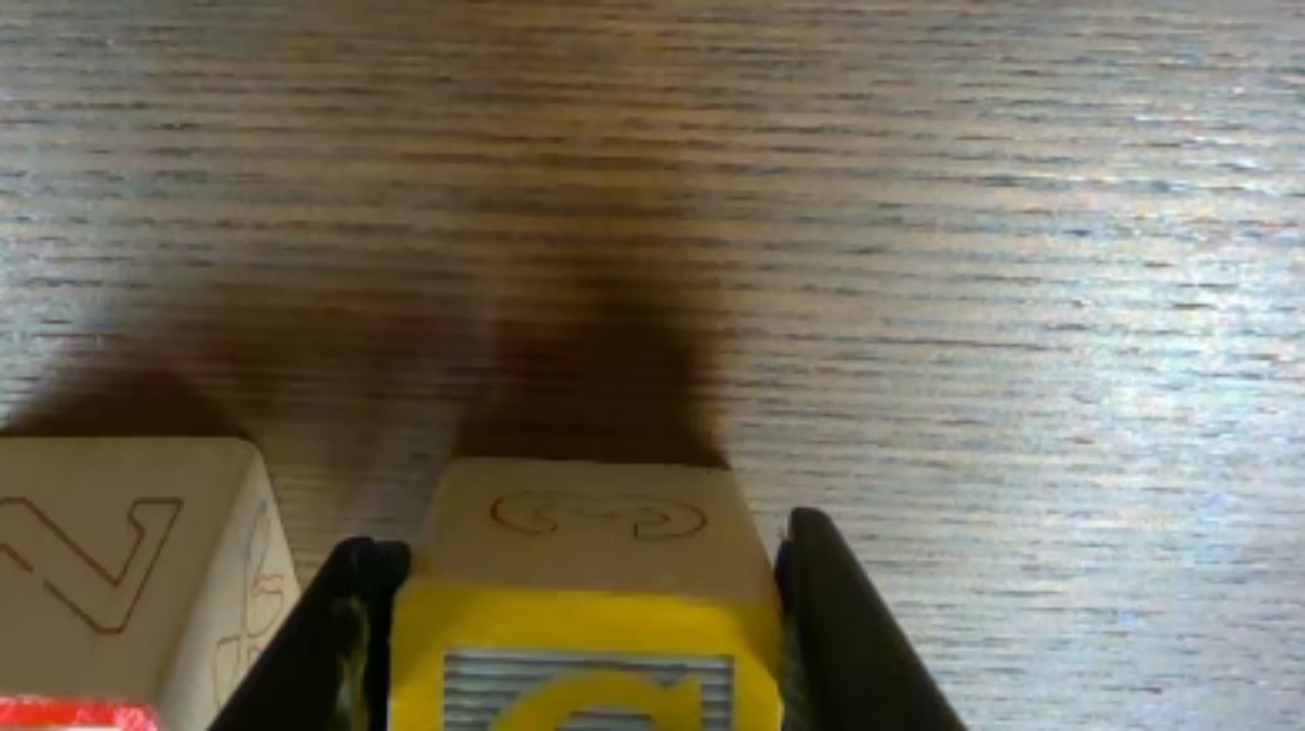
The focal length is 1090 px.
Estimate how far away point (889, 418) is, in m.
0.106
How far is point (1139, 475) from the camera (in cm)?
10.8
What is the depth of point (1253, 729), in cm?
12.7
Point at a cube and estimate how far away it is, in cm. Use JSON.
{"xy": [582, 695], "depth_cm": 8.3}
